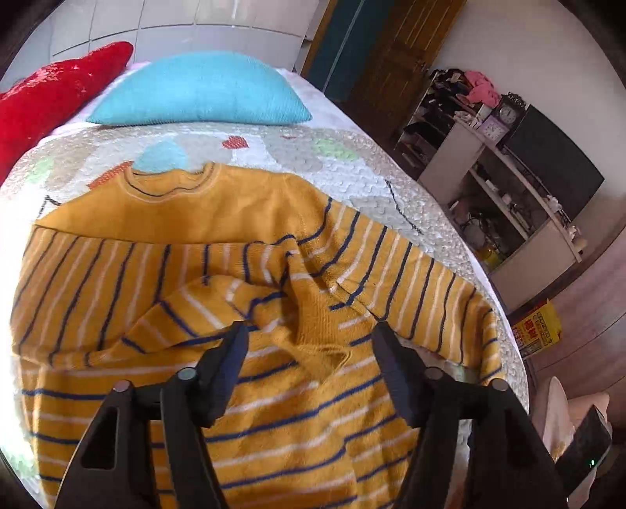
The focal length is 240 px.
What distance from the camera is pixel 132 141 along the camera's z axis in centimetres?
27.4

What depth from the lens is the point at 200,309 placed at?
16.8cm

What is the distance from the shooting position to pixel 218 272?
0.198 meters

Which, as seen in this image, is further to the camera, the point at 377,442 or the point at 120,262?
the point at 120,262

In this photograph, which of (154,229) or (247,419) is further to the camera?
(154,229)

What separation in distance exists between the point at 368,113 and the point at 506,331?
278.2 cm

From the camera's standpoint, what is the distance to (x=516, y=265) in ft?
3.354

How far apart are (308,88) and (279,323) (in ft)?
3.093

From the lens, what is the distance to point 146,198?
0.227 metres

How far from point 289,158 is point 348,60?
9.801 ft

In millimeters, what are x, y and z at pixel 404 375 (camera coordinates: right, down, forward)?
(33, 40, 74)

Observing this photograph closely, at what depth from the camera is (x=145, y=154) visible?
0.896 ft

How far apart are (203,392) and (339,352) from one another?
145 millimetres

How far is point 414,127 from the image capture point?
5.894ft

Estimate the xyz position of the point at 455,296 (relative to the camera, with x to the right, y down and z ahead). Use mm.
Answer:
(203, 49, 293)

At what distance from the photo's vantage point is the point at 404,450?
0.488 ft

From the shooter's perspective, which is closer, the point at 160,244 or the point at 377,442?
the point at 377,442

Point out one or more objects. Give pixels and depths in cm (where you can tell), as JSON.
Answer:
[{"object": "quilted bed", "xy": [336, 165], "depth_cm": 38.5}, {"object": "turquoise pillow", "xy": [199, 91], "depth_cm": 30.7}, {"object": "yellow box", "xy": [536, 325]}, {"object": "red sequin pillow", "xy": [51, 98]}, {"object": "small mustard sweater", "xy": [219, 282], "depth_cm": 18.6}]
